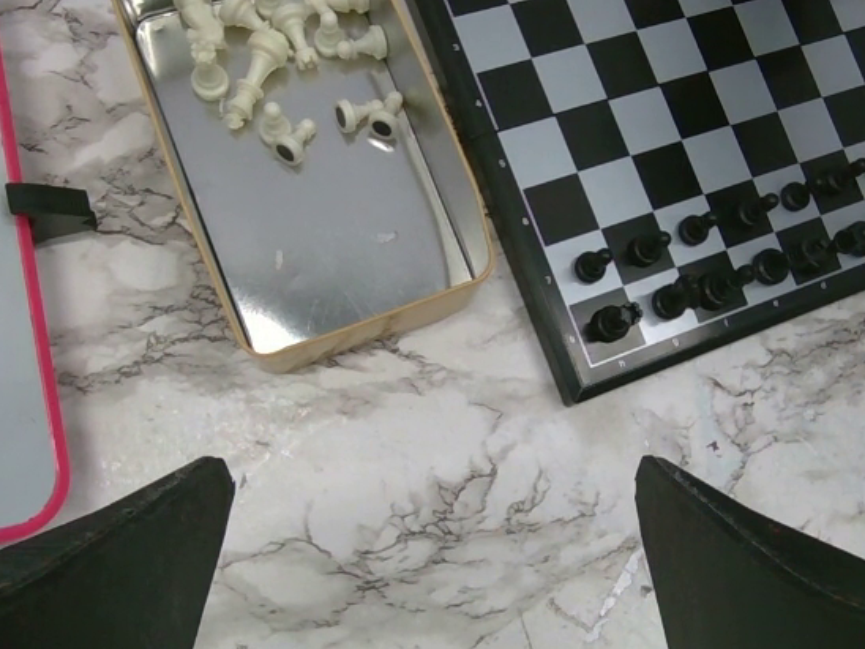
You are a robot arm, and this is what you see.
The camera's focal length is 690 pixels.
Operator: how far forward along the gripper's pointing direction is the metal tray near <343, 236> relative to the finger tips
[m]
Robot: Approx. 0.19 m.
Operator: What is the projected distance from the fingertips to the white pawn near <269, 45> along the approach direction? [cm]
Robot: Approx. 26 cm.
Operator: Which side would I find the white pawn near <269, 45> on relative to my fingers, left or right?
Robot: Left.
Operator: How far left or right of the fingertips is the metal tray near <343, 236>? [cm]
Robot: 5 cm left.
